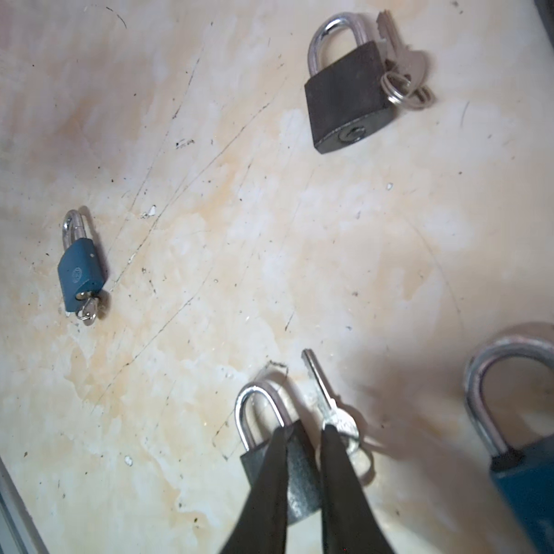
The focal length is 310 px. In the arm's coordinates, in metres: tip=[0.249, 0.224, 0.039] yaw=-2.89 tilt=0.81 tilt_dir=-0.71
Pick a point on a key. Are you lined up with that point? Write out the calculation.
Key: at (329, 408)
Going straight down, the gripper lands at: (336, 422)
Error right in the image ≈ -0.003 m
Error up in the image ≈ 0.004 m
Image right, in the arm's axes = (cos(yaw), sin(yaw)) = (cos(-2.89), sin(-2.89)) = (-0.969, -0.249)
Image up, in the arm's axes = (-sin(yaw), cos(yaw)) = (0.249, -0.969)
Move = error right × image right + error up × image up = -0.003 × (-0.969, -0.249) + 0.004 × (0.249, -0.969) = (0.004, -0.003) m
Goal = tip + move = (0.249, 0.224) + (0.004, -0.003) = (0.253, 0.221) m
Length of the move = √(0.004² + (-0.003)²) = 0.005 m
Lined up (within 0.02 m)? 0.005 < 0.02, so yes
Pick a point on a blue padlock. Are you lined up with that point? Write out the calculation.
Blue padlock: at (80, 272)
Going straight down, the gripper lands at: (336, 422)
Error right in the image ≈ -0.180 m
Error up in the image ≈ 0.069 m
Image right, in the arm's axes = (cos(yaw), sin(yaw)) = (cos(-2.89), sin(-2.89)) = (-0.969, -0.249)
Image up, in the arm's axes = (-sin(yaw), cos(yaw)) = (0.249, -0.969)
Move = error right × image right + error up × image up = -0.180 × (-0.969, -0.249) + 0.069 × (0.249, -0.969) = (0.192, -0.022) m
Goal = tip + move = (0.249, 0.224) + (0.192, -0.022) = (0.441, 0.202) m
Length of the move = √(0.192² + (-0.022)²) = 0.193 m
Lined up (within 0.02 m)? 0.193 ≥ 0.02, so no
